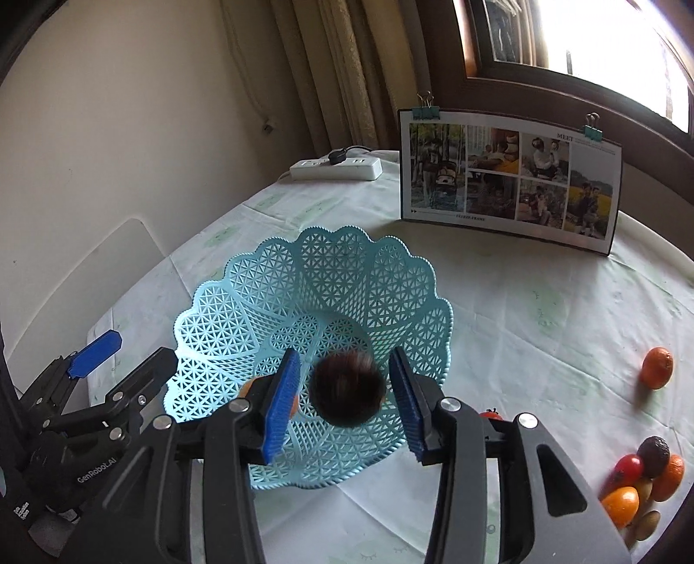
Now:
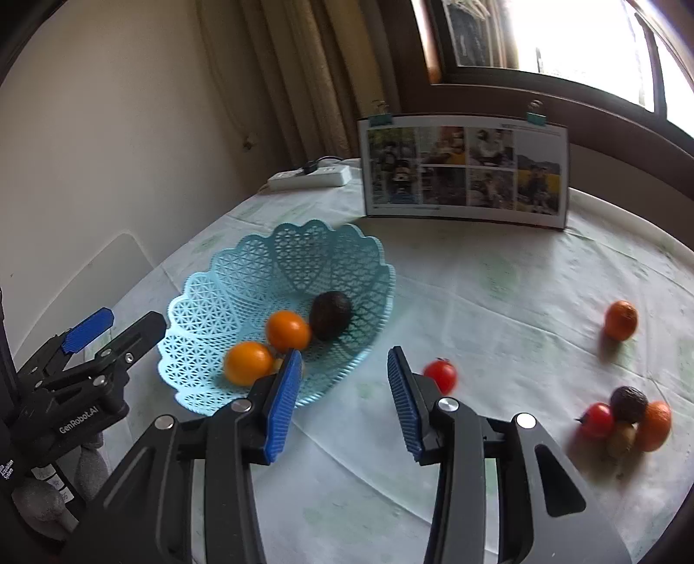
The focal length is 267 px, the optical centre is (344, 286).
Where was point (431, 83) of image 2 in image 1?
[467, 76]
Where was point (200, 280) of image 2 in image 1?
[212, 290]
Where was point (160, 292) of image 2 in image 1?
[168, 289]
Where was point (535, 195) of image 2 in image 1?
[584, 216]
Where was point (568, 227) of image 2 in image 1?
[612, 252]
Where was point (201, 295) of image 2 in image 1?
[213, 308]
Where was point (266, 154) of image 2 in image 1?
[288, 139]
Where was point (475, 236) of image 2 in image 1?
[522, 256]
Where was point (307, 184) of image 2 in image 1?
[334, 176]
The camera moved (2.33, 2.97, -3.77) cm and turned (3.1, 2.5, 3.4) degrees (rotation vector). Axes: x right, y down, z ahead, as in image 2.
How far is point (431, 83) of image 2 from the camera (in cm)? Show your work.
Same point in image 1: (467, 76)
Lens distortion: too large to triangulate
Depth ≈ 56.2 cm
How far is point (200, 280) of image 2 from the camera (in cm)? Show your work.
Same point in image 1: (212, 290)
Lens distortion: too large to triangulate
Depth ≈ 25.9 cm
